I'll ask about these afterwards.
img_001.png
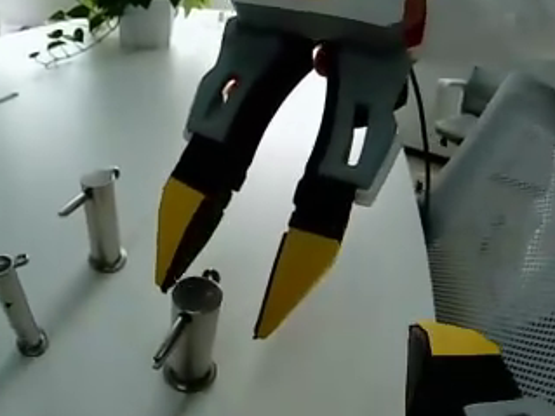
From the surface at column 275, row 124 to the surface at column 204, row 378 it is 35.5 centimeters.
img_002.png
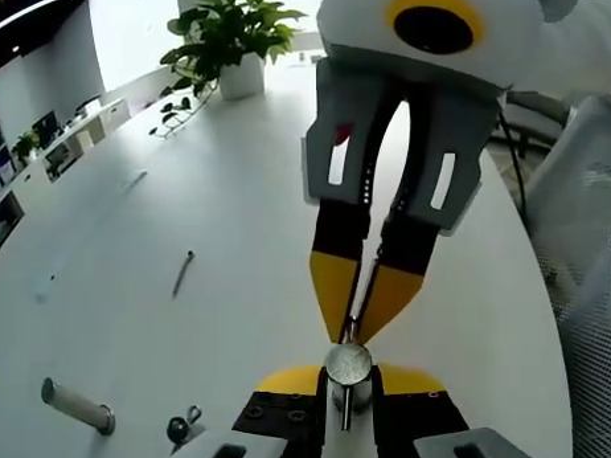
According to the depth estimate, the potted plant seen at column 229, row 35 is 57.8 centimeters from the camera.
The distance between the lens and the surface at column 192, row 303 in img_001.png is 13.3 centimeters.
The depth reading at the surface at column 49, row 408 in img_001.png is 13.2 centimeters.
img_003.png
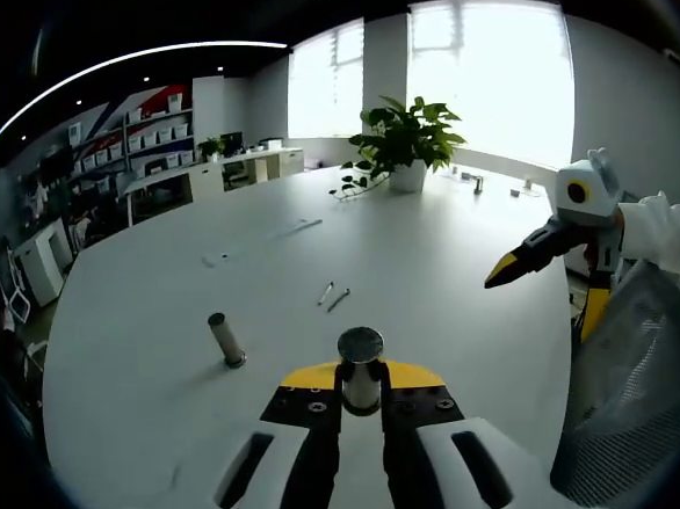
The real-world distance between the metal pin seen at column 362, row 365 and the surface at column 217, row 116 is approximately 548.7 centimeters.
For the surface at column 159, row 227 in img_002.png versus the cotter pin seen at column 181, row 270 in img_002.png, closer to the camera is the cotter pin seen at column 181, row 270 in img_002.png.
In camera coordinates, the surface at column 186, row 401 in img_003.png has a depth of 18.1 centimeters.
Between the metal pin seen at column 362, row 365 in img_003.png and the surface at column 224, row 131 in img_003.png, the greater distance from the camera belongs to the surface at column 224, row 131 in img_003.png.
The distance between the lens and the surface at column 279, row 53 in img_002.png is 75.6 centimeters.
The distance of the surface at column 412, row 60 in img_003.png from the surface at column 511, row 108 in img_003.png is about 117.2 centimeters.
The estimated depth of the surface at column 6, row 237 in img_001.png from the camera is 21.2 centimeters.
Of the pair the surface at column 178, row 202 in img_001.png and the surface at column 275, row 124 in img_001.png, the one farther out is the surface at column 275, row 124 in img_001.png.
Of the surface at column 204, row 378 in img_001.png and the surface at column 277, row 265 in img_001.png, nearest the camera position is the surface at column 277, row 265 in img_001.png.
